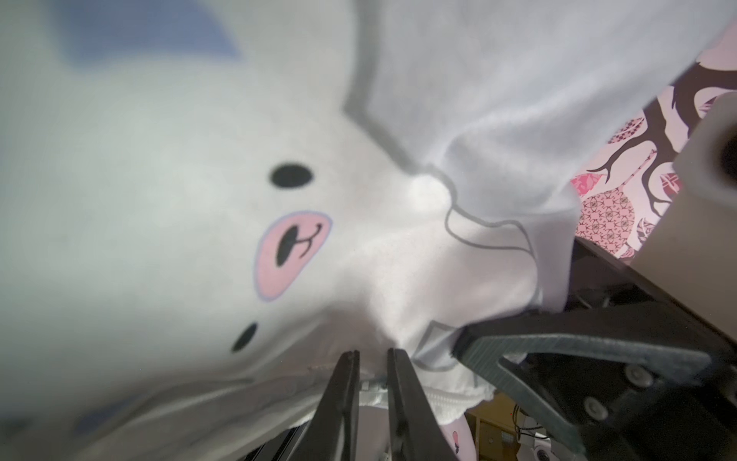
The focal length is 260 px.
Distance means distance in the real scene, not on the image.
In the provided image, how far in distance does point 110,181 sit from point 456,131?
0.07m

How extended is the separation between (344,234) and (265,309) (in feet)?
0.10

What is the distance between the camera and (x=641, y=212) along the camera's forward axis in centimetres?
43.7

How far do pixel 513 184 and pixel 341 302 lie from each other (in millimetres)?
64

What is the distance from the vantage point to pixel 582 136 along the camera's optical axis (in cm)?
6.0

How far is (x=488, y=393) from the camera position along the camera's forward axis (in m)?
0.12

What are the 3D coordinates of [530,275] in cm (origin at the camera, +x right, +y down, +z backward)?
(6.1, 1.8, -9.7)

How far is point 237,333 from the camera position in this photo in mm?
71

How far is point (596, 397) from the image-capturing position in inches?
3.99

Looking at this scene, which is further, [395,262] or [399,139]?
[395,262]

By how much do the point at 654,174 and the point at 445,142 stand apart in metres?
0.57

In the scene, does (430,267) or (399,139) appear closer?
(399,139)

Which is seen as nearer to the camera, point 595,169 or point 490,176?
point 490,176

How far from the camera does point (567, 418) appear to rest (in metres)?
0.10

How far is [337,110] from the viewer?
0.05 m

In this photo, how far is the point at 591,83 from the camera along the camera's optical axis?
0.05 metres

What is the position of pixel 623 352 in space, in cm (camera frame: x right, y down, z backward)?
(8.6, 4.0, -8.7)

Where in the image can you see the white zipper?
(438, 400)
